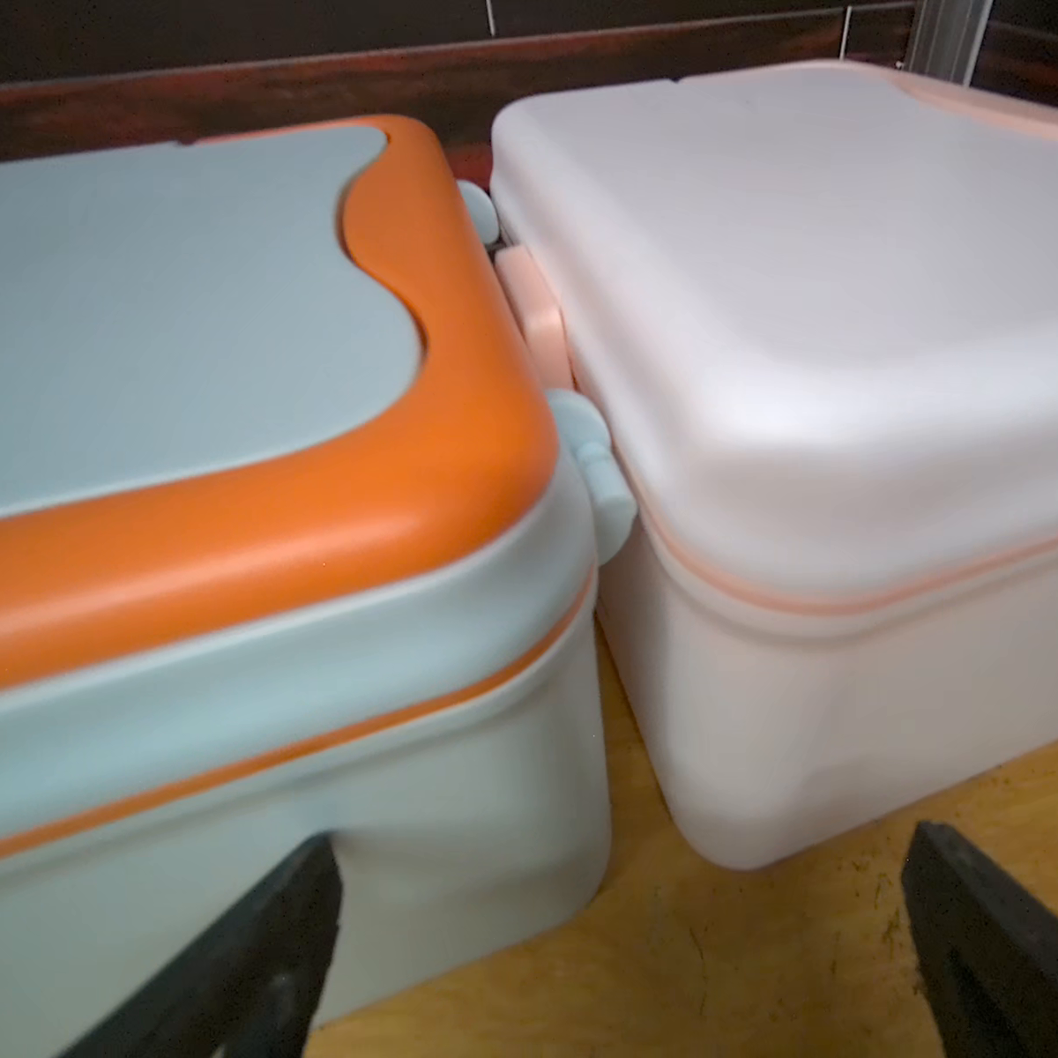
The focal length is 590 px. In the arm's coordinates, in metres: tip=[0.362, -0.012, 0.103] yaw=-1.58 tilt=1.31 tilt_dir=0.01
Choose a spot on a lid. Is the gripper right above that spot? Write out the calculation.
Lid: pixel (883, 368)
Going straight down, the gripper lands at: (637, 1007)
Gap right in the image ≈ 0.040 m
Gap up in the image ≈ 0.038 m
Image right, in the arm's axes = (cos(yaw), sin(yaw)) = (cos(-1.58), sin(-1.58)) = (-0.009, -1.000)
Image up, in the arm's axes = (-sin(yaw), cos(yaw)) = (1.000, -0.009)
Move = gap right · image right + gap up · image up = 0.040 · (-0.009, -1.000) + 0.038 · (1.000, -0.009) = (0.038, -0.040) m
Goal = tip + move = (0.362, -0.012) + (0.038, -0.040) = (0.400, -0.052) m
Distance to move = √(0.038² + (-0.040)²) = 0.055 m
Lined up (within 0.02 m)? 0.055 ≥ 0.02, so no
